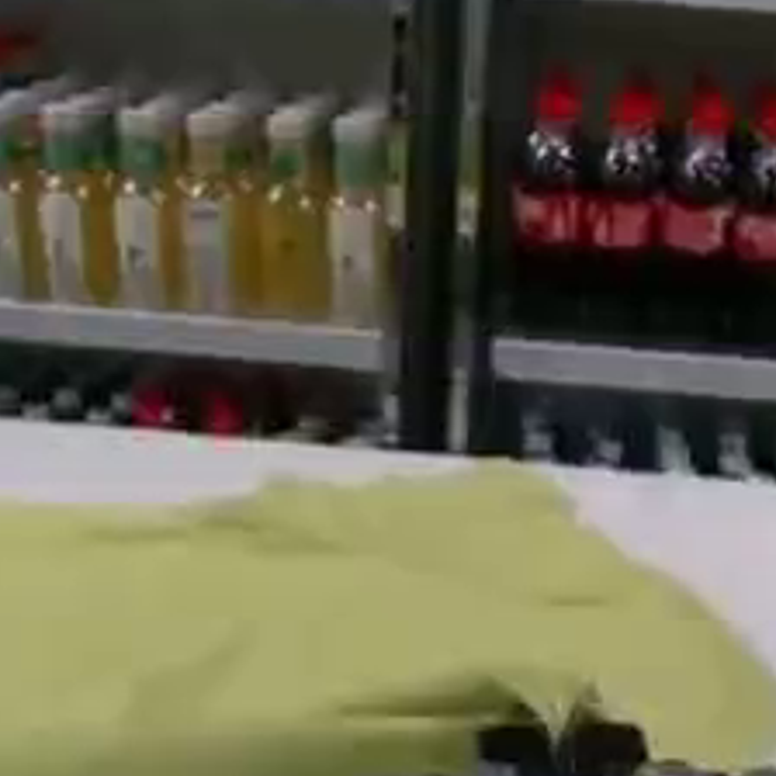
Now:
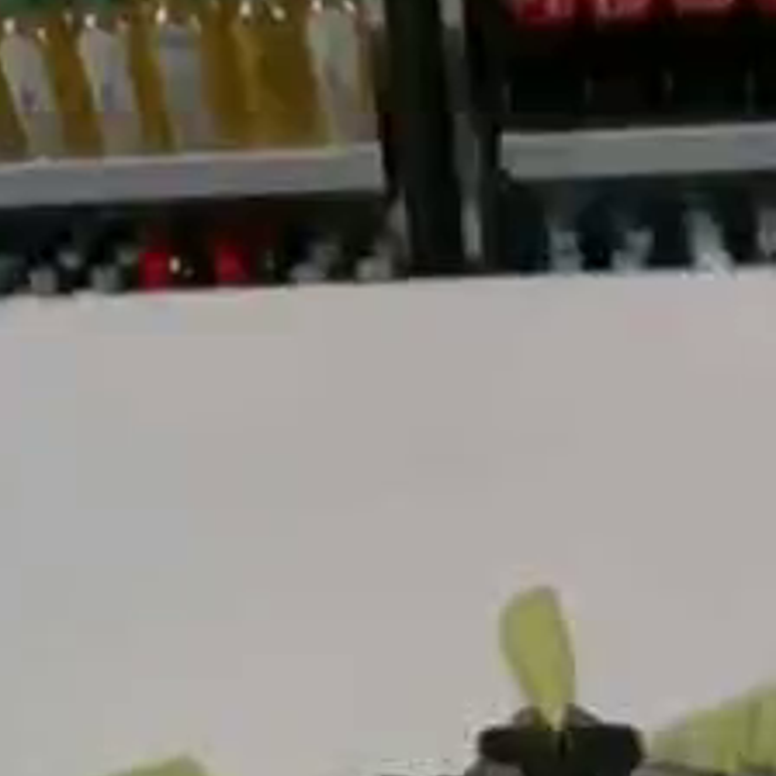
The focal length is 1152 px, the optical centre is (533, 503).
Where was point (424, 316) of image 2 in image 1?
[414, 485]
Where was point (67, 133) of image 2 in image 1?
[89, 283]
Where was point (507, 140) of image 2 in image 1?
[499, 343]
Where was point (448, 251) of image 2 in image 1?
[432, 435]
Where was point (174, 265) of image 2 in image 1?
[168, 416]
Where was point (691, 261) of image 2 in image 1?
[658, 470]
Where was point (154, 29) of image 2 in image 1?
[188, 202]
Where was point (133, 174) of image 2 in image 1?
[144, 328]
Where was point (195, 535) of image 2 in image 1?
[185, 651]
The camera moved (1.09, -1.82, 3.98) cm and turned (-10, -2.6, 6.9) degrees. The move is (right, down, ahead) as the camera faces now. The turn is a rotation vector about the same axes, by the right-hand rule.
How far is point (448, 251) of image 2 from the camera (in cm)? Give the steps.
Same point in image 1: (432, 435)
Lens distortion: small
Corrected for the turn = (432, 435) rotated by (10, 2.6, -6.9) degrees = (463, 240)
Disparity in x = 463 - 448 = 15 px
Pixels from centre = 463 - 533 = -70 px
Depth = (focal length * move right - pixels from centre * move ahead) / disparity = (1152 * 1.09 - (-70) * 3.98) / 15 = (1255.68 - (-278.6)) / 15 = 1534.28 / 15 = 102.3 cm
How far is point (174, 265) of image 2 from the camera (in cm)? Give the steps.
Same point in image 1: (168, 416)
Lens distortion: small
Corrected for the turn = (168, 416) rotated by (10, 2.6, -6.9) degrees = (196, 255)
Disparity in x = 196 - 174 = 22 px
Pixels from centre = 196 - 533 = -337 px
Depth = (focal length * move right - pixels from centre * move ahead) / disparity = (1152 * 1.09 - (-337) * 3.98) / 22 = (1255.68 - (-1341.26)) / 22 = 2596.94 / 22 = 118.0 cm
